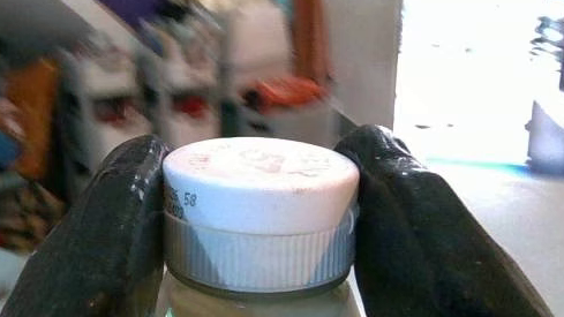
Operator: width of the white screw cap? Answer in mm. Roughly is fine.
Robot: 33
